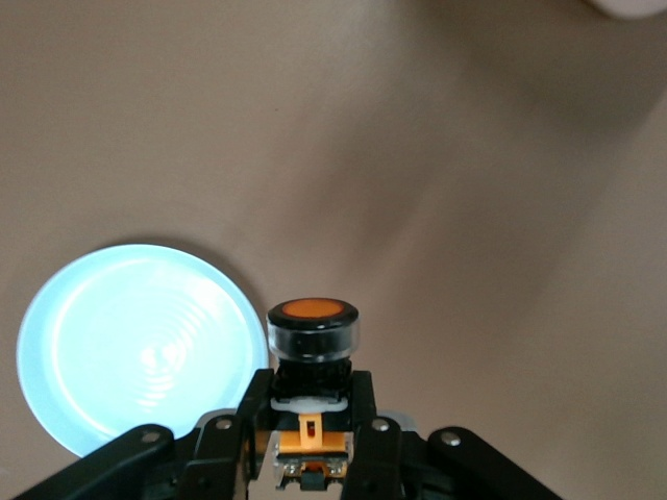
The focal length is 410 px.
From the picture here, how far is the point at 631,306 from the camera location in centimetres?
37.2

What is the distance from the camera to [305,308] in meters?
0.15

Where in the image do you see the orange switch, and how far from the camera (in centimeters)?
(312, 331), 13.4 centimeters

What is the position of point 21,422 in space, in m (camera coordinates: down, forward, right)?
(0.136, 0.325, -0.255)

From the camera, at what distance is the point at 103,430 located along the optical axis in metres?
0.32

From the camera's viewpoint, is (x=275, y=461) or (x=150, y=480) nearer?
(x=150, y=480)

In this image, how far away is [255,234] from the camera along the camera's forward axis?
32.6 centimetres

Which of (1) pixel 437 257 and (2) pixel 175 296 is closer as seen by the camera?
(2) pixel 175 296

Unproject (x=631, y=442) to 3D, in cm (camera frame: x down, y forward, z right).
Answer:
(18.3, 39.1, 28.7)

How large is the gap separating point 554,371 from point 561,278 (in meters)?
0.09

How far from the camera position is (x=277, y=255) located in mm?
330

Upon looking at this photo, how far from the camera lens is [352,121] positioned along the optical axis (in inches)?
12.72

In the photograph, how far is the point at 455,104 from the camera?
1.083 feet

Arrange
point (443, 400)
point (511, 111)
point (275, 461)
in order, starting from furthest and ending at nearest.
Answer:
point (443, 400), point (511, 111), point (275, 461)

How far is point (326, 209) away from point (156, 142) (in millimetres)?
141

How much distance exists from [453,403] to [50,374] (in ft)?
1.10

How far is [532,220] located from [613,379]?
6.98 inches

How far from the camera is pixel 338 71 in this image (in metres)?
0.32
